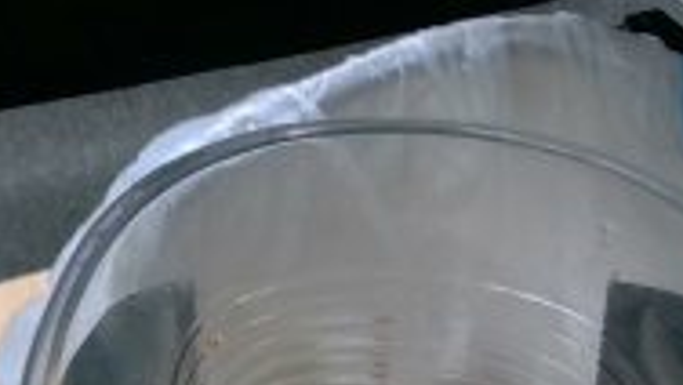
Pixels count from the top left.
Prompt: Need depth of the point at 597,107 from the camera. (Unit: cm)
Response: I'd estimate 27.2 centimeters.

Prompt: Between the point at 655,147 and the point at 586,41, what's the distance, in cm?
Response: About 4.4 centimeters, straight-line.

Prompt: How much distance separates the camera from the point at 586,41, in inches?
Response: It's 10.6 inches away.

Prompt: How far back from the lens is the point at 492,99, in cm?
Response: 28.3 centimeters, roughly.

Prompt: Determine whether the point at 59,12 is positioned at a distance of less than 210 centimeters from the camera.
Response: yep

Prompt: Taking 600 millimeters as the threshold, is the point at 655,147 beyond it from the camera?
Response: nope

